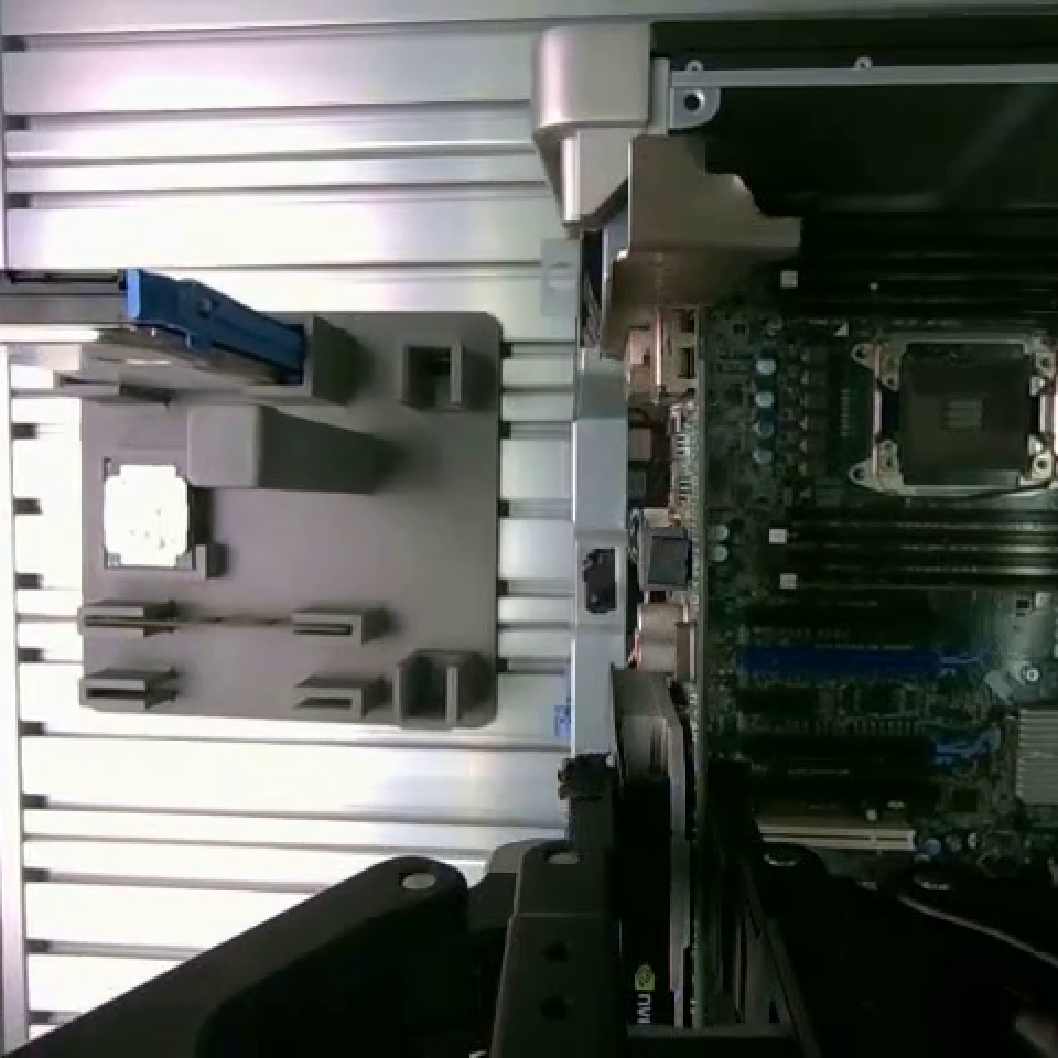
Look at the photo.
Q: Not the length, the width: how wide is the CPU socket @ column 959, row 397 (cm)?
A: about 8 centimeters
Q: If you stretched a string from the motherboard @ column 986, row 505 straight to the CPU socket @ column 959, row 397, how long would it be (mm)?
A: about 52 millimeters
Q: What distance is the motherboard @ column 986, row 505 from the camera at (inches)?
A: about 16 inches
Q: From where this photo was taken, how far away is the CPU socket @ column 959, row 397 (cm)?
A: about 40 centimeters
